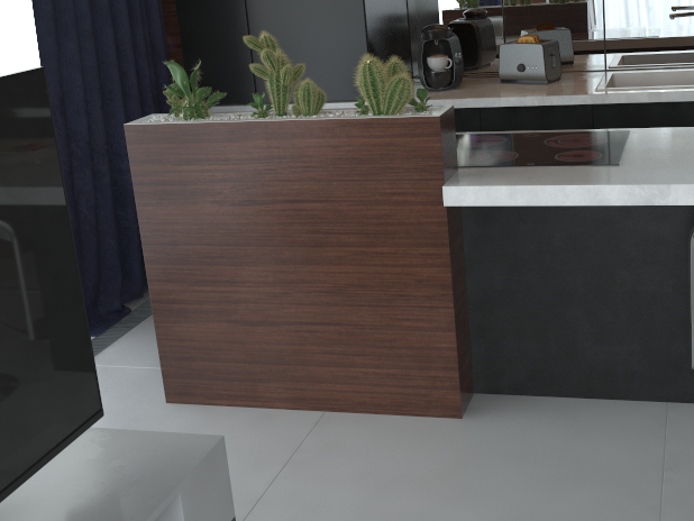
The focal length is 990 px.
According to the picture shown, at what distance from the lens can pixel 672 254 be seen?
9.57 ft

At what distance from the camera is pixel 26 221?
183 cm

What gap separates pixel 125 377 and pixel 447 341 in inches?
51.4

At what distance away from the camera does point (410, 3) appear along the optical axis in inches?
196

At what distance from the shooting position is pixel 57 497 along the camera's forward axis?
195cm

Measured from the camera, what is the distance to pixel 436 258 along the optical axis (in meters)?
2.98

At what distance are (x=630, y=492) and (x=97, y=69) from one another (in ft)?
9.00

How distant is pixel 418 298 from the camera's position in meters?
3.05

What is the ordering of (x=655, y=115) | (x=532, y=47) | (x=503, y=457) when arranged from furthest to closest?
(x=532, y=47), (x=655, y=115), (x=503, y=457)

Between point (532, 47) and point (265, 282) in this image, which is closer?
point (265, 282)

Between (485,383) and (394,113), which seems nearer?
(394,113)

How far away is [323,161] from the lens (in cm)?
300

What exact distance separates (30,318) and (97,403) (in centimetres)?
28

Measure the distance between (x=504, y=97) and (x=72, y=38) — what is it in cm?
181

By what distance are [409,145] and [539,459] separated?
0.98 metres

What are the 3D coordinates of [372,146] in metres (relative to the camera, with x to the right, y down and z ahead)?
(0.07, -0.34, 2.93)

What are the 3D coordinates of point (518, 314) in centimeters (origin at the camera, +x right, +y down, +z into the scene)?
(55, 17, 315)

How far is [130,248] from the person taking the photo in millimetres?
4453

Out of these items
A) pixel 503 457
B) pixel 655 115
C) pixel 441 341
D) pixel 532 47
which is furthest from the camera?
pixel 532 47

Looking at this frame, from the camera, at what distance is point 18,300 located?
1.81 metres

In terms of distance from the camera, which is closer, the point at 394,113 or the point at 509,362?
the point at 394,113

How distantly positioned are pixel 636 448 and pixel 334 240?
108 cm

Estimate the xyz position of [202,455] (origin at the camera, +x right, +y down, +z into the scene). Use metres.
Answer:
(-0.28, 0.38, 2.04)
